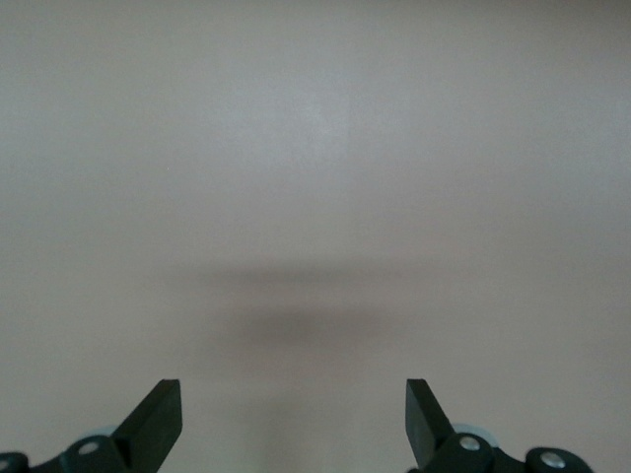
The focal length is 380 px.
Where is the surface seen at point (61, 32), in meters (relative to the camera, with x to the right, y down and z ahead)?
(-0.363, -0.296, 0.536)

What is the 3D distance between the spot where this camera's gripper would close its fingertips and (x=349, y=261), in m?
0.43

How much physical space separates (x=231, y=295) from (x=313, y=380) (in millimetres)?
194

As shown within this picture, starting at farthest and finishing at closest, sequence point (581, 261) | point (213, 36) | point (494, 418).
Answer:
point (494, 418) > point (581, 261) > point (213, 36)

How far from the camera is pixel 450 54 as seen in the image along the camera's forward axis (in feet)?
1.80

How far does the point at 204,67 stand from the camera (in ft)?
1.79

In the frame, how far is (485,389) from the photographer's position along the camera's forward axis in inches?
24.80

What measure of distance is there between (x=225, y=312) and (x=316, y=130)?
0.32 metres

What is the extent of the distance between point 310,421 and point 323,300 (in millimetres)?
211

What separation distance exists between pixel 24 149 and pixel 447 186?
2.077 feet

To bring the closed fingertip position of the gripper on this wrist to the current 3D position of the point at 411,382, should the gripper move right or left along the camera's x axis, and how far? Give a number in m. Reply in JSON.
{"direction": "right", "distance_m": 0.046}

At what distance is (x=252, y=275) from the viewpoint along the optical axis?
595 mm

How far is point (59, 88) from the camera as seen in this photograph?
54.8cm

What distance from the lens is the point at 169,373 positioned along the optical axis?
0.62 m

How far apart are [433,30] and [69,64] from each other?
0.52 metres

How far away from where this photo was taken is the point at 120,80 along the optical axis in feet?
1.80

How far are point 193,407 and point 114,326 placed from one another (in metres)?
0.18

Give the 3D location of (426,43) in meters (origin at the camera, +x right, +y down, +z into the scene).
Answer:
(0.155, -0.284, 0.546)

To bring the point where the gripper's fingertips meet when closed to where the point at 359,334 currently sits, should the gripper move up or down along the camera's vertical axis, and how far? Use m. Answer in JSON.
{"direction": "down", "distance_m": 0.088}

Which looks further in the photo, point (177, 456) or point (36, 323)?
point (177, 456)

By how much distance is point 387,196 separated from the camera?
1.902ft

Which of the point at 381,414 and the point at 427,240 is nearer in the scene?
the point at 427,240

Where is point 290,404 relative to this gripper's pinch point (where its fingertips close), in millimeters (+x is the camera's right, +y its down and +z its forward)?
(-36, 209, 465)

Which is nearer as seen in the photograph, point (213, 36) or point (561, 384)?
point (213, 36)

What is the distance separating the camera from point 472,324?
24.13 inches

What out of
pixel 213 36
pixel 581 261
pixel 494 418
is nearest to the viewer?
pixel 213 36

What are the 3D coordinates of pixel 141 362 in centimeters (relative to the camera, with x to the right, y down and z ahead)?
(-28.6, 19.6, 61.4)
